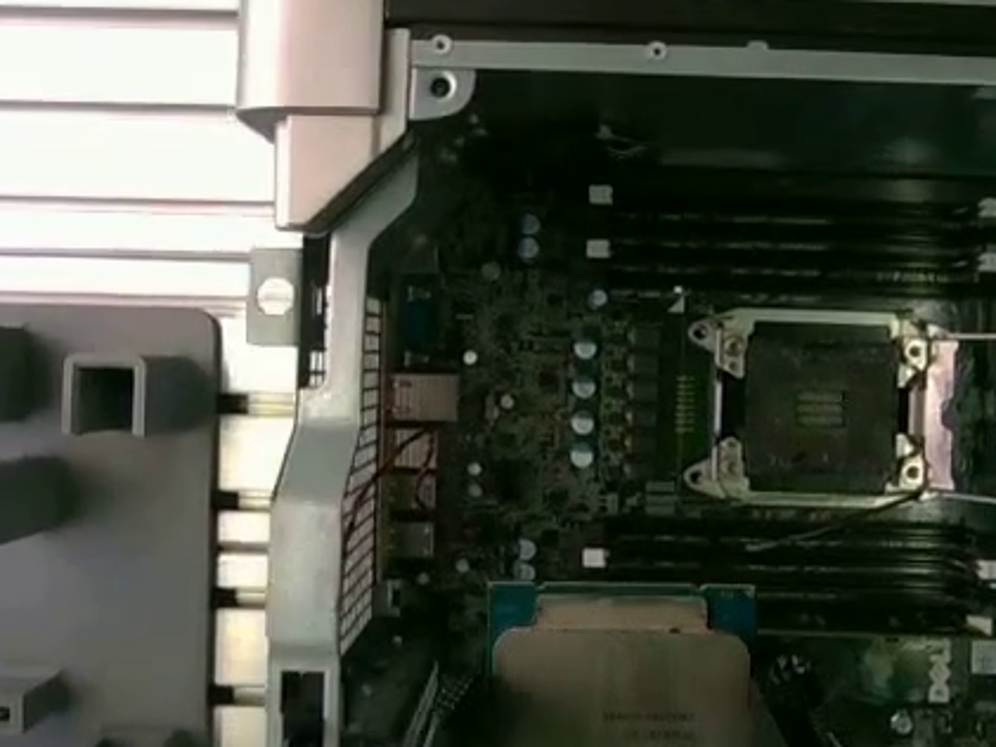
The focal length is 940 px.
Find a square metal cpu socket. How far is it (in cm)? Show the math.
Position in the image: (812, 433)
Opposite edges: (804, 310), (804, 504)
Size in the image = 504 - 310 = 194 px
Actual size ~ 7.5 cm
Distance from the camera = focal length * actual size / size in the image = 940 * 7.5 / 194 = 36.3 cm
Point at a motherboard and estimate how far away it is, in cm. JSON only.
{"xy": [876, 403], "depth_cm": 36.1}
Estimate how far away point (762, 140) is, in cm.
31.9
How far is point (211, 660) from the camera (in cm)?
37.8
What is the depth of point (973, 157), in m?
0.329
